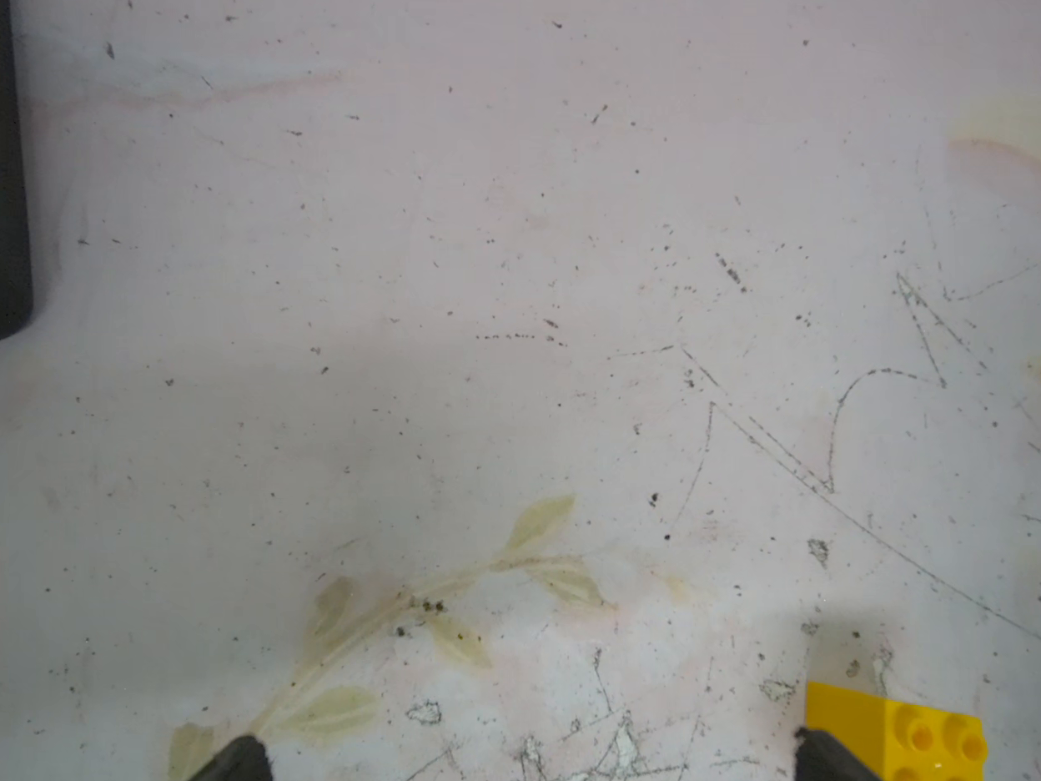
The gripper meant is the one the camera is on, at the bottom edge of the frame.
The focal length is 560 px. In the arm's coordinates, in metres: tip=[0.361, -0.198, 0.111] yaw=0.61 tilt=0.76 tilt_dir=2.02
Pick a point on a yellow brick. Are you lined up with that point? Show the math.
Yellow brick: at (923, 746)
Spot straight below the gripper: (492, 698)
Error right in the image: about 0.121 m
Error up in the image: about -0.010 m
Image right, in the arm's axes = (cos(yaw), sin(yaw)) = (cos(0.61), sin(0.61)) = (0.820, 0.573)
Image up, in the arm's axes = (-sin(yaw), cos(yaw)) = (-0.573, 0.820)
Move = error right * image right + error up * image up = 0.121 * (0.820, 0.573) + (-0.010) * (-0.573, 0.820) = (0.105, 0.061) m
Target = tip + move = (0.361, -0.198) + (0.105, 0.061) = (0.466, -0.137) m
Distance to move = sqrt(0.105^2 + 0.061^2) = 0.121 m
Lined up (within 0.02 m)? 0.121 >= 0.02, so no
